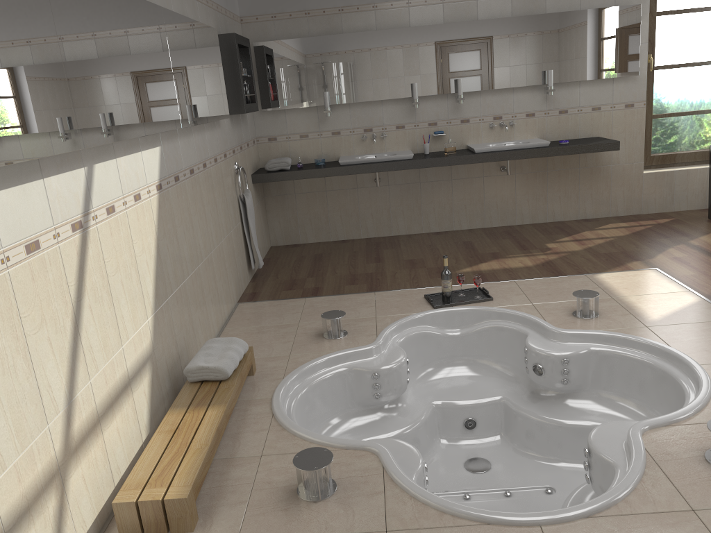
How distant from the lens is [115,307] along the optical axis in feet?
8.04

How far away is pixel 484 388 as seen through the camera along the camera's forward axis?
3.72 meters

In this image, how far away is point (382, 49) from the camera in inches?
217

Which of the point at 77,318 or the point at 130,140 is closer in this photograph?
the point at 77,318

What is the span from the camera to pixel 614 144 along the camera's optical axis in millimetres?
5301

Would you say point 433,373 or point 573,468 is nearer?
point 573,468

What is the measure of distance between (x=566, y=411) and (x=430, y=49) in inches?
138

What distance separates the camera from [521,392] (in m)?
3.62

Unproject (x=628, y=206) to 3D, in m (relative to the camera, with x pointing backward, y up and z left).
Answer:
(-5.95, 0.58, -2.63)

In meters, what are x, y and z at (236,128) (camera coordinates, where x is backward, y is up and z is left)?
(-4.98, 1.11, 0.96)

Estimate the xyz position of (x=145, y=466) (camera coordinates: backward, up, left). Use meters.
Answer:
(-2.29, -0.74, 0.78)

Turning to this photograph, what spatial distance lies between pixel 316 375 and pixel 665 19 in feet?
15.7

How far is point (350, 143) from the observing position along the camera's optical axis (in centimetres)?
582

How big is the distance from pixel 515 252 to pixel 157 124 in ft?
10.5

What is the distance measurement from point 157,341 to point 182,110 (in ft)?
4.13

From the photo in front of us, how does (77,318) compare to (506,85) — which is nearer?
(77,318)

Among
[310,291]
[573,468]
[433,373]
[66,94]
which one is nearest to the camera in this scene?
[66,94]

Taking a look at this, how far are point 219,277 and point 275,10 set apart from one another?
110 inches

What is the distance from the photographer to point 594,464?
2.47 m

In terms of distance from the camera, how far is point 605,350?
3.31 m

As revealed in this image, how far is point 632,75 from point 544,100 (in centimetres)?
79

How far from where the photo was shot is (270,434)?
2695 millimetres

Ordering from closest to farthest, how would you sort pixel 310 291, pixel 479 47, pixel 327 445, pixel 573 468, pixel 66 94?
pixel 66 94
pixel 327 445
pixel 573 468
pixel 310 291
pixel 479 47
